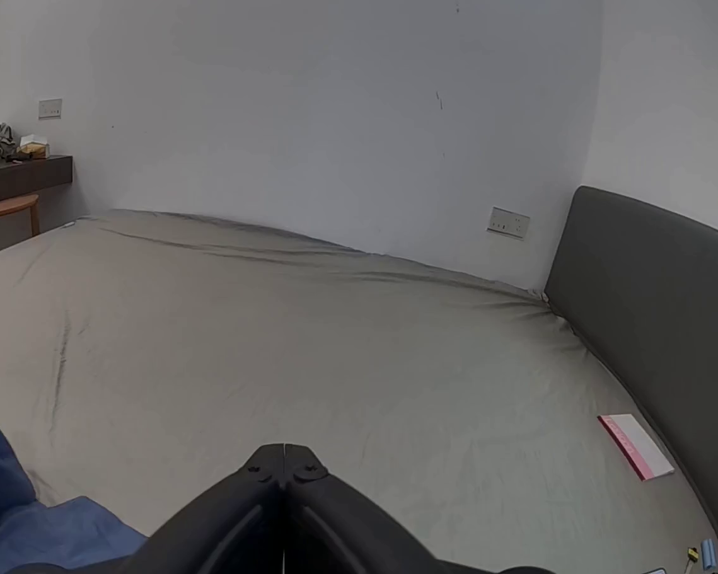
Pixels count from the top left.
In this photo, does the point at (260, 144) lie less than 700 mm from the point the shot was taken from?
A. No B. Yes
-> A.
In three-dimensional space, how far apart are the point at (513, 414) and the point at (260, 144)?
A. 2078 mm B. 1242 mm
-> B.
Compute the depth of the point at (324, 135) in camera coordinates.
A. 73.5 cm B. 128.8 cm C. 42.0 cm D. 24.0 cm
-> B.
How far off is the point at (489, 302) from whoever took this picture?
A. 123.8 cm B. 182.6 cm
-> A.
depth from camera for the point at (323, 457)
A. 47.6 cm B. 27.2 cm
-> A.
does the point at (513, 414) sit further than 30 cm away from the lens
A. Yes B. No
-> A.
